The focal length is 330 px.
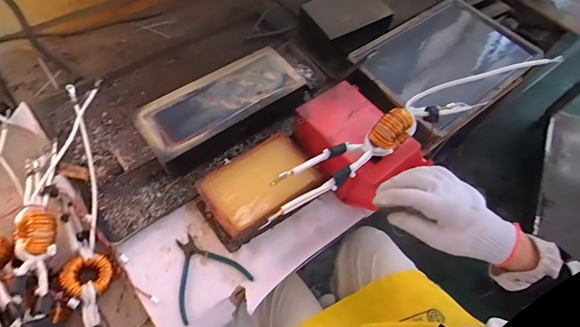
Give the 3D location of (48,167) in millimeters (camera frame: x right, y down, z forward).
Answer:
(-455, 8, 622)

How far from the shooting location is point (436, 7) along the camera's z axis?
106.6 centimetres

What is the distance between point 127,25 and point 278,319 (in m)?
0.86

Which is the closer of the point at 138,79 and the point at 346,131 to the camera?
the point at 346,131

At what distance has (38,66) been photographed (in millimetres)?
807

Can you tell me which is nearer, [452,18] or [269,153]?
[269,153]

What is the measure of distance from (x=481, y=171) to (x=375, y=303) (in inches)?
55.03

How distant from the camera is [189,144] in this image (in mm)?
608

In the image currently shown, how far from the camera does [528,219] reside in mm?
1488

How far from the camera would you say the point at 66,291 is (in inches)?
20.65

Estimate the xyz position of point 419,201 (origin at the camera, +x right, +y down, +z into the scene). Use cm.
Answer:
(14.7, 4.2, 37.3)

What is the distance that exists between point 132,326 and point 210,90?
0.46m

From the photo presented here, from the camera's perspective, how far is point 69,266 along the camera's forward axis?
0.54 m

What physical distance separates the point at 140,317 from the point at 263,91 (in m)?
0.47

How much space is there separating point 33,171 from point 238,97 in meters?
0.41

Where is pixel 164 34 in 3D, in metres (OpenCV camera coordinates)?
(-0.345, -0.355, 0.907)

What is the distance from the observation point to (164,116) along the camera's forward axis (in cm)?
65.4

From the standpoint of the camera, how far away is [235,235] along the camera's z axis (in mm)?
551

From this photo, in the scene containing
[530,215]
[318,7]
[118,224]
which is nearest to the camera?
[118,224]

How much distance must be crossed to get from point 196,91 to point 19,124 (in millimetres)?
337

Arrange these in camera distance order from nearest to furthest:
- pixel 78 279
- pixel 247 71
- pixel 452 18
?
pixel 78 279 → pixel 247 71 → pixel 452 18

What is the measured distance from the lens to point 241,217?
1.935 feet

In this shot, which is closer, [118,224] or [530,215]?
[118,224]
